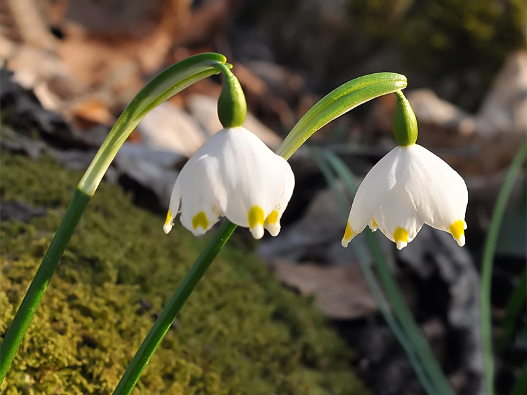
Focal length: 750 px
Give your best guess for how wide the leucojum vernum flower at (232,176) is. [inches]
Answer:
~0.9 in
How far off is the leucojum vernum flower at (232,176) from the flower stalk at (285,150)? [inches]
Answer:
~0.7 in
